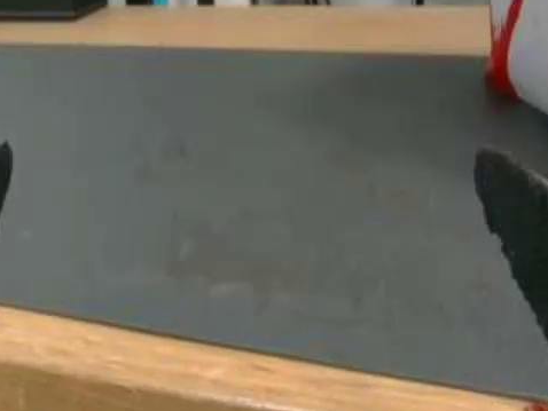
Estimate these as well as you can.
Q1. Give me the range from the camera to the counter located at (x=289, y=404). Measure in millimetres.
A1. Approx. 220 millimetres.

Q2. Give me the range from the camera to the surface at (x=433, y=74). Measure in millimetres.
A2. Approx. 518 millimetres.

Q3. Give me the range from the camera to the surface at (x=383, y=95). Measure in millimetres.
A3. Approx. 472 millimetres.

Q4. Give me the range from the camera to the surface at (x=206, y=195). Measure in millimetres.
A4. Approx. 333 millimetres.

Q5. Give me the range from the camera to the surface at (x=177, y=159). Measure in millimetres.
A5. Approx. 372 millimetres.

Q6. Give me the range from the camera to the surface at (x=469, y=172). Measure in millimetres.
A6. Approx. 357 millimetres.

